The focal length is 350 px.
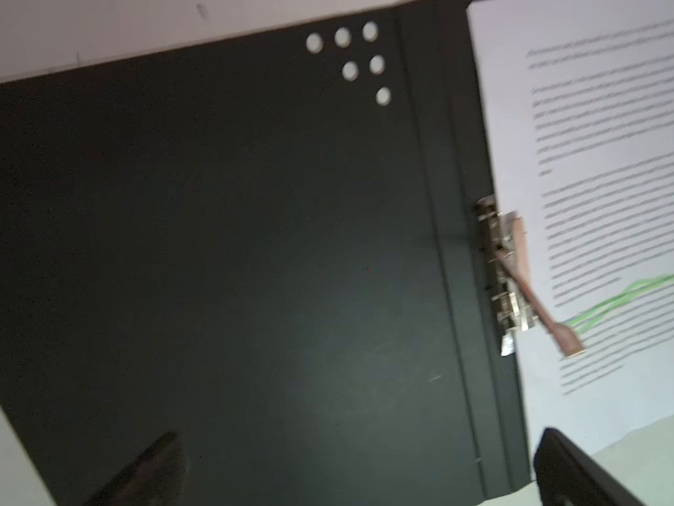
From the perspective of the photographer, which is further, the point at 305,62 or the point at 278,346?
the point at 278,346

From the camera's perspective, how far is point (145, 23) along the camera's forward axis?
162 mm

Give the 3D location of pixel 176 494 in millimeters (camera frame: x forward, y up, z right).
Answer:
(94, -59, -42)

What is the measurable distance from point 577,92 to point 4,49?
0.294 m

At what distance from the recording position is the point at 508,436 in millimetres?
246

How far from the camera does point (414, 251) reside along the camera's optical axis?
20.7 cm

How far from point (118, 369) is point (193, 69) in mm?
143

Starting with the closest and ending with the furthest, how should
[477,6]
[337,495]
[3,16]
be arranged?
[3,16], [477,6], [337,495]

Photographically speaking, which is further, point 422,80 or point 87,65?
point 422,80

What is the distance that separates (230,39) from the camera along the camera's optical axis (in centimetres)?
16.9

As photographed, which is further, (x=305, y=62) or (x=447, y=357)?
(x=447, y=357)

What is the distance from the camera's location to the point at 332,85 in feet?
0.597

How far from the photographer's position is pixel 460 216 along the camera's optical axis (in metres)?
0.210

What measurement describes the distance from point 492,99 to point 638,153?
0.121 metres

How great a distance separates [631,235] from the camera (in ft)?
0.785

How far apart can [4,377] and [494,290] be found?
26.4cm

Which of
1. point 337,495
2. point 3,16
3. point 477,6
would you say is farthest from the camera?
point 337,495

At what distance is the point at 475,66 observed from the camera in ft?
0.642

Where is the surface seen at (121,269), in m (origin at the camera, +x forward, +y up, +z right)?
(0.175, -0.007, -0.103)

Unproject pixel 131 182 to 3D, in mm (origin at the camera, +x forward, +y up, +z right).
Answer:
(170, 31, -96)

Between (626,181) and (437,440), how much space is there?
0.209 meters

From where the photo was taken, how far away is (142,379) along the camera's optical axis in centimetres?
18.6

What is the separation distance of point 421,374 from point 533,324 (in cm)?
8.5
